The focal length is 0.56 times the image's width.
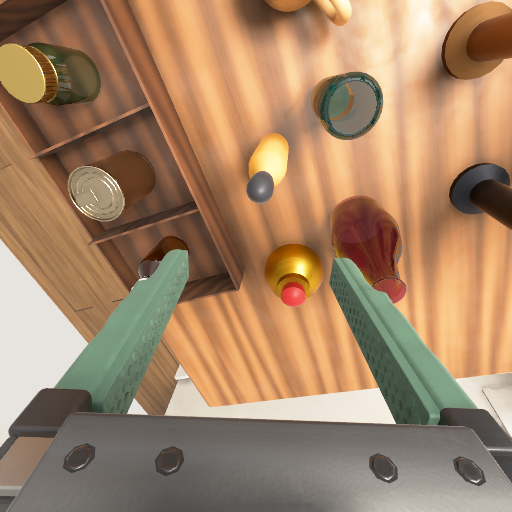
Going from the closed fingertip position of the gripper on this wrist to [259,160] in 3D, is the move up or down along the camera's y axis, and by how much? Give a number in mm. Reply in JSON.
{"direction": "up", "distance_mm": 88}

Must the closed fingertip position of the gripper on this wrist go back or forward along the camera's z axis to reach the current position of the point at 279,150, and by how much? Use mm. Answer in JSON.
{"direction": "forward", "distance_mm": 105}

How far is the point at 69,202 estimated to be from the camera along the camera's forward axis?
0.388m

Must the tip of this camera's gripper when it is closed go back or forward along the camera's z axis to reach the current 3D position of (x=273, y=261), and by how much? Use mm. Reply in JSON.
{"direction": "forward", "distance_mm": 236}

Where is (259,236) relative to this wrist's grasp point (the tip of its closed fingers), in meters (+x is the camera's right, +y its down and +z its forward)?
(0.003, -0.034, 0.248)

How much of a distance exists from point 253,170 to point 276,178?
0.068 ft

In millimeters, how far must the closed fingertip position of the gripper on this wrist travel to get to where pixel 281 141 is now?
198

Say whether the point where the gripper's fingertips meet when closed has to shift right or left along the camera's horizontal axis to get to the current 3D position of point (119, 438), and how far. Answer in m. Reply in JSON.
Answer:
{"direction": "left", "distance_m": 0.027}

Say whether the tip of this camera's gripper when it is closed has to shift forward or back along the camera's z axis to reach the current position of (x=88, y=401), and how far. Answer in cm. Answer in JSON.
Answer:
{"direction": "back", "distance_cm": 9.7}

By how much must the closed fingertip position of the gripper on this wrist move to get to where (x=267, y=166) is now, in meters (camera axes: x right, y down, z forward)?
(0.007, -0.081, 0.077)

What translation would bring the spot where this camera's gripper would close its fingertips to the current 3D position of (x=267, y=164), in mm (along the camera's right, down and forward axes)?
(7, -83, 78)

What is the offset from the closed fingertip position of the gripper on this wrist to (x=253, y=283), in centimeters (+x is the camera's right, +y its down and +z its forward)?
(-0.6, 3.6, 29.0)

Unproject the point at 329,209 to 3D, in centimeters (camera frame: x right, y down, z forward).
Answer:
(9.6, -6.1, 38.4)

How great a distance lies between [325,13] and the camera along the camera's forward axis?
26.7 cm

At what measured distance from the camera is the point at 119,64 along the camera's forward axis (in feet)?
1.068

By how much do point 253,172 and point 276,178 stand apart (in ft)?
0.067

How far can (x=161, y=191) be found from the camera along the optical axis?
39.6 centimetres

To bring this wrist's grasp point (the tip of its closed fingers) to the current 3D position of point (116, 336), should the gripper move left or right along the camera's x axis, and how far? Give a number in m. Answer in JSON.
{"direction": "left", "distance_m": 0.047}

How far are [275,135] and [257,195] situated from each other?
0.153m

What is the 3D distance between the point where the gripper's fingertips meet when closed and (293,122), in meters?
0.236
